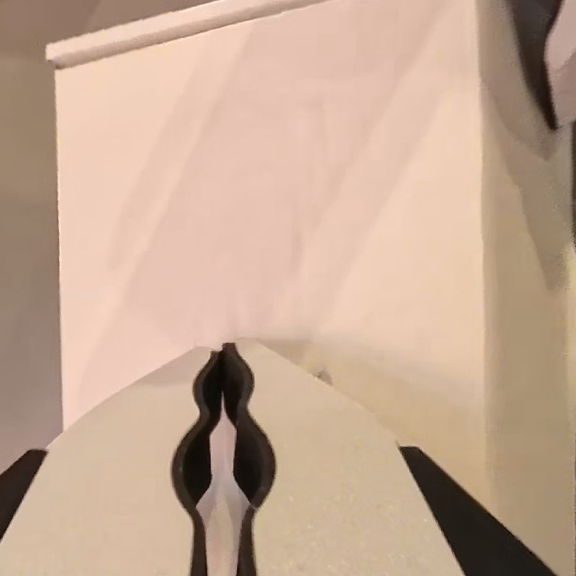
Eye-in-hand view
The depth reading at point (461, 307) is 13.0 cm.
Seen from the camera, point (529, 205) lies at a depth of 15.0 cm.
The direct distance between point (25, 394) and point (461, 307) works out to 16.6 cm.
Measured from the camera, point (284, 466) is 8.8 cm away.
